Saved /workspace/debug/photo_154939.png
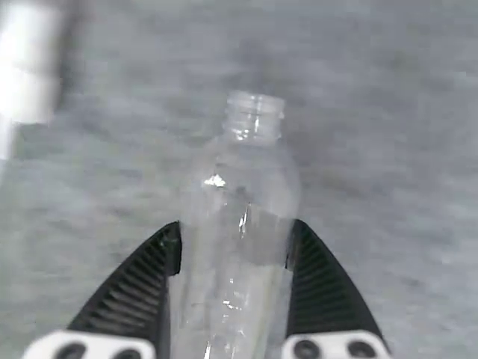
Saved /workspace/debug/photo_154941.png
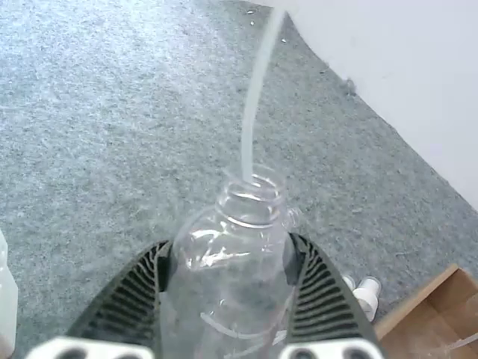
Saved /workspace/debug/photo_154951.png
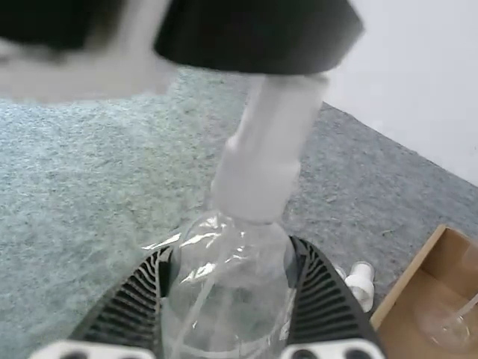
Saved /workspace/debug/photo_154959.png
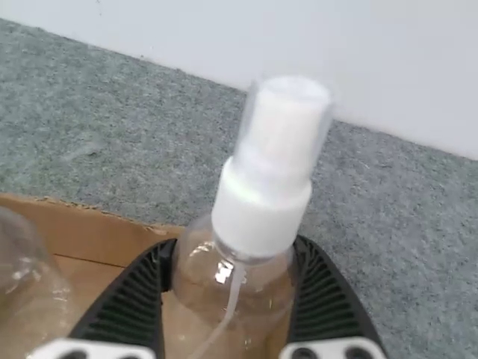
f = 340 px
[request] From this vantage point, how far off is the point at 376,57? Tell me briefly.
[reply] Close to 376 mm.
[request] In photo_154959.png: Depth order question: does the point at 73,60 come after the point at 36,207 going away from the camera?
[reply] Yes.
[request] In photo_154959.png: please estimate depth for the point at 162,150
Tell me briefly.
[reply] The point at 162,150 sits about 353 mm away.
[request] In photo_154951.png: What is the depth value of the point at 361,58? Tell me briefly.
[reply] 516 mm.
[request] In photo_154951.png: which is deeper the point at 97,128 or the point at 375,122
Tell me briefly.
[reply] The point at 375,122 is further.
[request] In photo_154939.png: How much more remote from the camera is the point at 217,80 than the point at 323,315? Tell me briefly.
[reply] The point at 217,80 is farther by 45 mm.
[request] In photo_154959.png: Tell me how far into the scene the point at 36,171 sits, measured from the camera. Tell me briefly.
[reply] The point at 36,171 sits about 309 mm away.
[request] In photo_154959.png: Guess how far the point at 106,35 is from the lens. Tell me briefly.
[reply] The camera is 407 mm from the point at 106,35.
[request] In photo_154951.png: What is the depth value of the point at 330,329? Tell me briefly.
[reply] Close to 84 mm.
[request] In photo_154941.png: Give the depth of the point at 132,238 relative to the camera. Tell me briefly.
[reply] About 258 mm.
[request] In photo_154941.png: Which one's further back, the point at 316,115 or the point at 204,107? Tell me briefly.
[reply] The point at 316,115, I'd say.
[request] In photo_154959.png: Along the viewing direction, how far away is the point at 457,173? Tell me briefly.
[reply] The camera is 414 mm from the point at 457,173.
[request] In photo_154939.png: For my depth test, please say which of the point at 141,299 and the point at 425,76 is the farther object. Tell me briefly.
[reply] The point at 425,76 is the farther one.
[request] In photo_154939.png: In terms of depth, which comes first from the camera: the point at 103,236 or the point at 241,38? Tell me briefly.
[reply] The point at 241,38 is the nearer one.
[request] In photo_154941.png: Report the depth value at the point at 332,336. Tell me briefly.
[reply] Somewhere near 81 mm.
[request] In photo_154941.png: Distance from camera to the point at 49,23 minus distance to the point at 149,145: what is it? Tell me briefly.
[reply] It's 70 mm farther away.
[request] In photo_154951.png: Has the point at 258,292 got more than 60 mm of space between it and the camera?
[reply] Yes.
